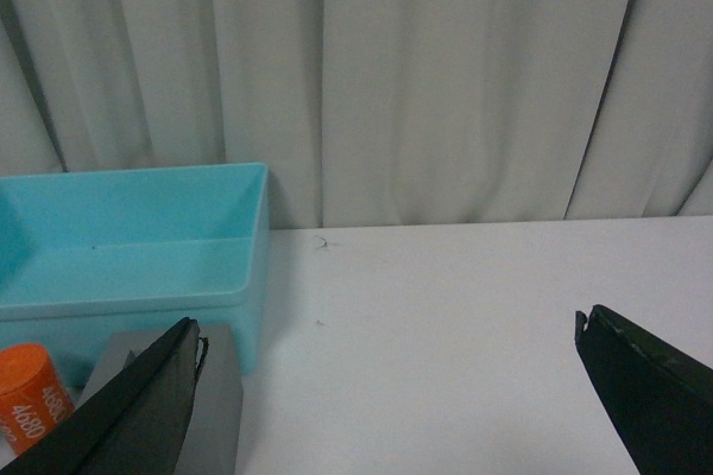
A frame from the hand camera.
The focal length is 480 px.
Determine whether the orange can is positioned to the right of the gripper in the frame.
No.

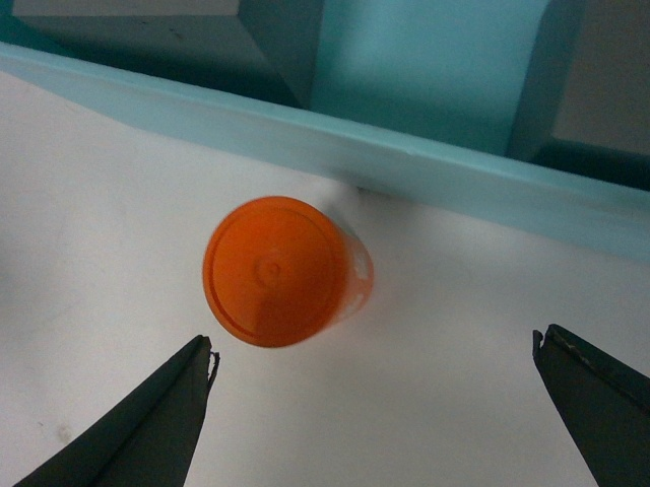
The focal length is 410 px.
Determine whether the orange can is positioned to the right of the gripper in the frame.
No.

